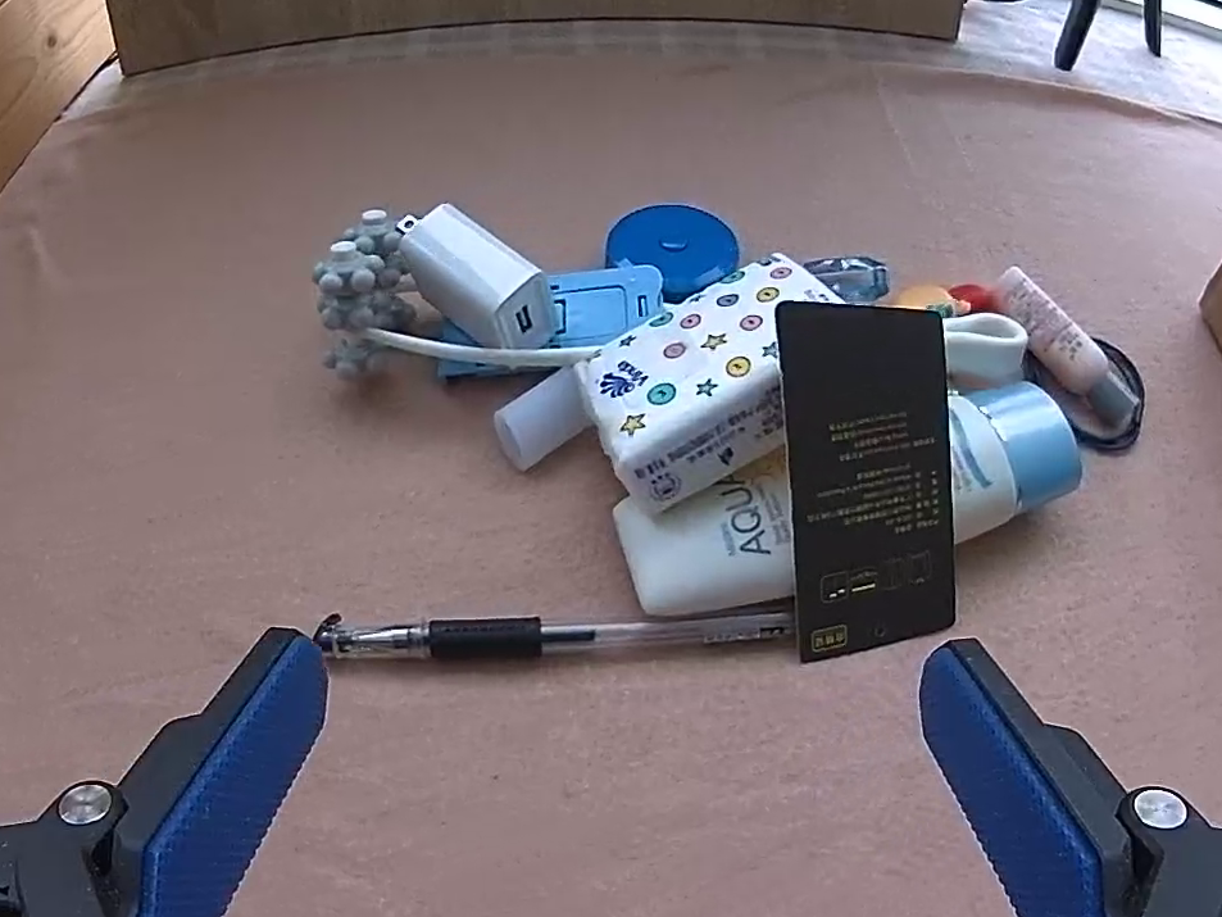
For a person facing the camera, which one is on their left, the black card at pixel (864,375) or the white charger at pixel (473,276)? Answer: the black card
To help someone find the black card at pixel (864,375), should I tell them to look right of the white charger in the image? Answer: yes
